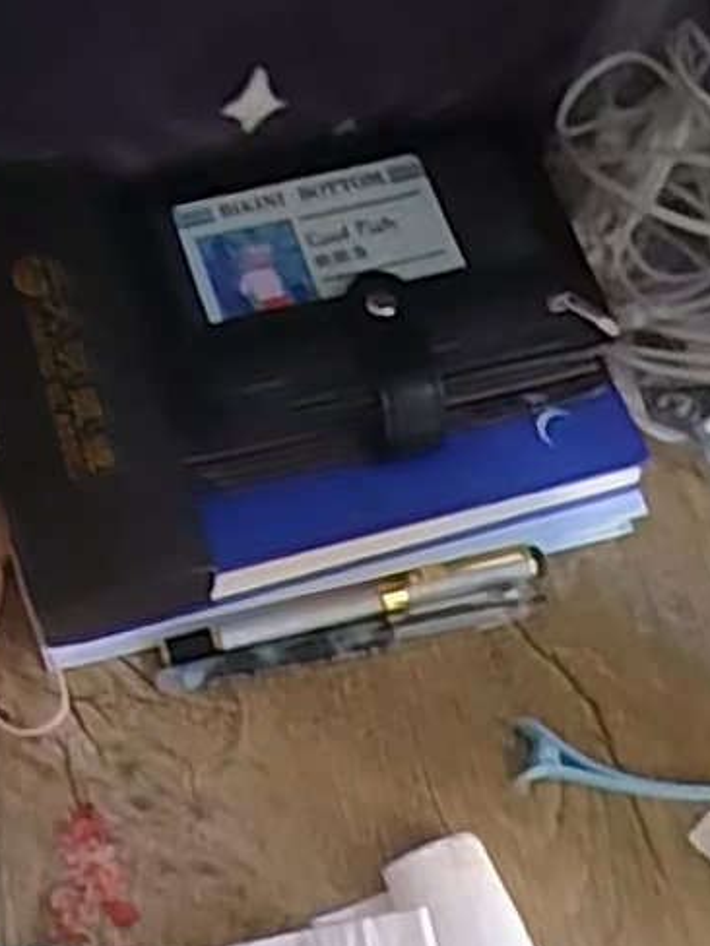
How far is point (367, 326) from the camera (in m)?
0.435
